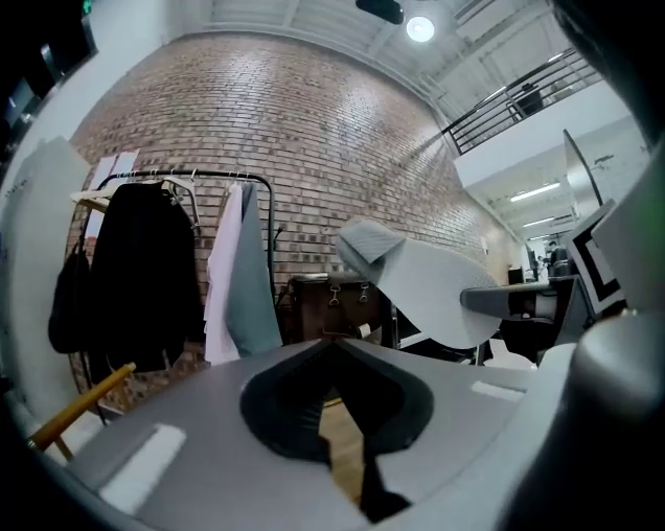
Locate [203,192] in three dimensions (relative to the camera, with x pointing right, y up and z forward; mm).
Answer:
(-739, 413, 707)

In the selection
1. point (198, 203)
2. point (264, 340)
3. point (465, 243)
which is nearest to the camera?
point (264, 340)

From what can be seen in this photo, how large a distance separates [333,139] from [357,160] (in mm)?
271

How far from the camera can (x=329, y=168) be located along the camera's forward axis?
105.3 centimetres

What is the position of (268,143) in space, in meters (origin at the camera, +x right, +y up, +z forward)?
(-0.447, 0.842, 0.885)

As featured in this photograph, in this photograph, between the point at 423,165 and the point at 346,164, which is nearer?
the point at 346,164

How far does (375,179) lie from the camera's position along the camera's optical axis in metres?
1.23

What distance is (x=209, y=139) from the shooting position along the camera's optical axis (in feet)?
2.37

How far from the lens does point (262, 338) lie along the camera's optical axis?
0.36m

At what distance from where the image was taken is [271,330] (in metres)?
0.39

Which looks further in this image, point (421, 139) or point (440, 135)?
point (440, 135)

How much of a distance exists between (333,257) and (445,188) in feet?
6.80

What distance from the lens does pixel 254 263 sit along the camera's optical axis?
390mm

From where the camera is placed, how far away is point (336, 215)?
1.02m

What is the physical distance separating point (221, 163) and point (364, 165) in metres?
1.08

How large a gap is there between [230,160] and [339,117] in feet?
3.67

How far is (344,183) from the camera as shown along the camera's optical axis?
3.562 feet
